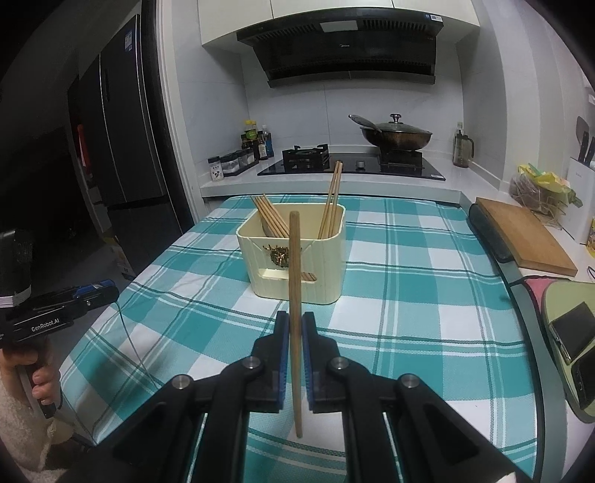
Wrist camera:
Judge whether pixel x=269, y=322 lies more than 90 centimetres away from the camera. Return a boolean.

False

